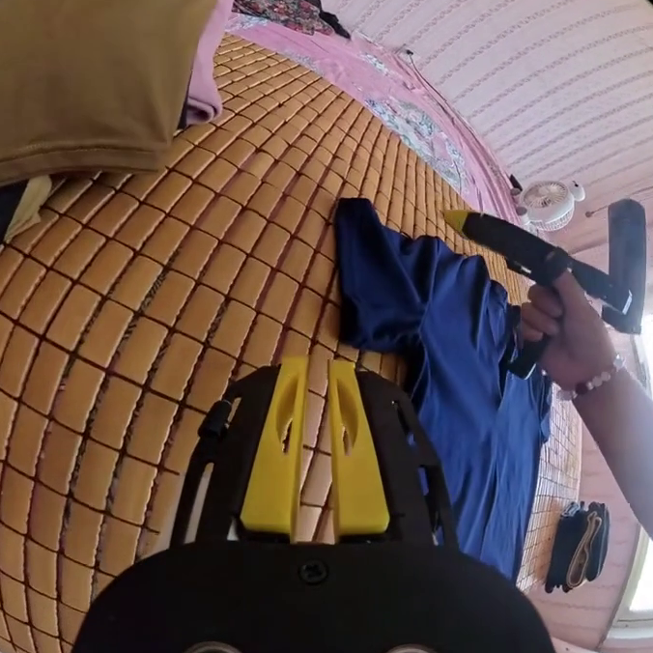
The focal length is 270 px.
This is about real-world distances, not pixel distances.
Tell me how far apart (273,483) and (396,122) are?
24.05 inches

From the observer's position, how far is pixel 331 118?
1.008 feet

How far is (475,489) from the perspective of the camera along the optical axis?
9.97 inches

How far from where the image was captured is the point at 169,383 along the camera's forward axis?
13.1 cm

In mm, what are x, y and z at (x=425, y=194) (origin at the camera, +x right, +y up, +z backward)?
(153, 207, -387)

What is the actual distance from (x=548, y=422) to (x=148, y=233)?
2.213ft

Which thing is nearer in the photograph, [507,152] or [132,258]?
[132,258]

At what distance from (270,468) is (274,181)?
222mm

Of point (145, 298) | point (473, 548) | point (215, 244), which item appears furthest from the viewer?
point (473, 548)

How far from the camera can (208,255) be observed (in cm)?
16.8

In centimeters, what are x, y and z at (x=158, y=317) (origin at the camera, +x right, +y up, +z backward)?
(-9.5, 0.7, -13.9)

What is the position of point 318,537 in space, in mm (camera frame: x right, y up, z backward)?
(-5, -140, -148)

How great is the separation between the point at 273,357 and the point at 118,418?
0.099 m

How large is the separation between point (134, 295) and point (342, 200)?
0.640 feet

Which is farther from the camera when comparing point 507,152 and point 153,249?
point 507,152

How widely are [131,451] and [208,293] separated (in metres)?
0.102

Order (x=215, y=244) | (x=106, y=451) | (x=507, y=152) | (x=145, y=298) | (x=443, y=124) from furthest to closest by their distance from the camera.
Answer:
(x=507, y=152), (x=443, y=124), (x=215, y=244), (x=145, y=298), (x=106, y=451)

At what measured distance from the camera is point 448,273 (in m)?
0.327

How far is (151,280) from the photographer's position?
0.467ft

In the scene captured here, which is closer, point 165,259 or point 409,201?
point 165,259

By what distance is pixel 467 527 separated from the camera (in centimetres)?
22.9

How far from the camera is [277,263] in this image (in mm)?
195

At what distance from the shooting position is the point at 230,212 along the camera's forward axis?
18.4 centimetres
